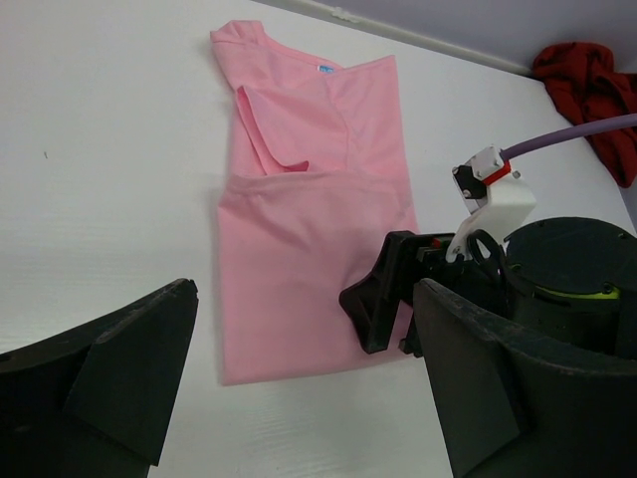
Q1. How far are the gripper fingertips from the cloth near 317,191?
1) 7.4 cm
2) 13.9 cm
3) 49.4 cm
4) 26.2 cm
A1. 4

